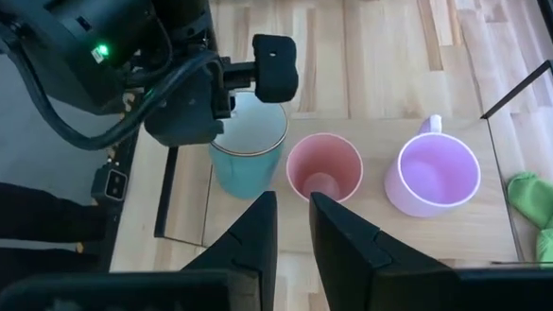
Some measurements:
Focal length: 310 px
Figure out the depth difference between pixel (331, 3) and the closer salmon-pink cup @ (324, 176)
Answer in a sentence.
The gap is 18.9 centimeters.
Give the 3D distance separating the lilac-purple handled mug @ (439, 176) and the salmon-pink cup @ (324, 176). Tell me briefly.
Best guess: 14.8 centimeters.
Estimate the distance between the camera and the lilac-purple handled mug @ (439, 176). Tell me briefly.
40.5 centimeters.
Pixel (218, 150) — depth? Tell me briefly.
32.8 centimeters or so.
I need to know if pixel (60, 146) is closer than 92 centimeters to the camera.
No.
